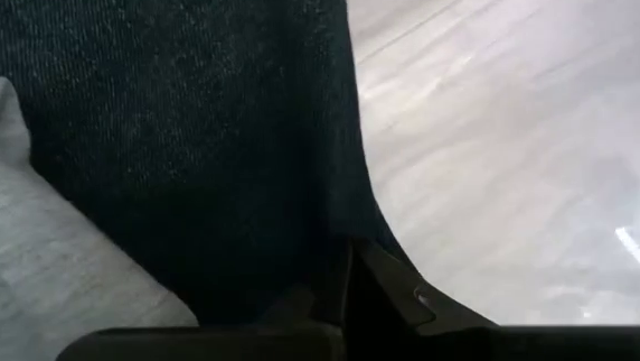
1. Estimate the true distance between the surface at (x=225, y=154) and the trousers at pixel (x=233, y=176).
0.8 centimetres
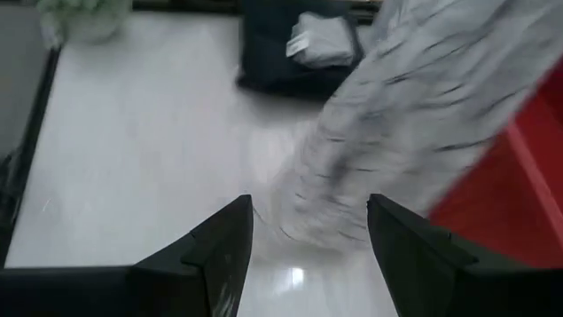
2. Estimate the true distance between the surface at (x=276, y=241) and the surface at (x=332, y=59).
34.0 centimetres
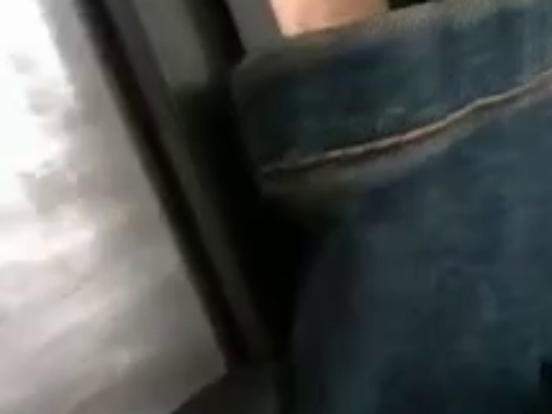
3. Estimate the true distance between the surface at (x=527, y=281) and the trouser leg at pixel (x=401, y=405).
2.4 centimetres
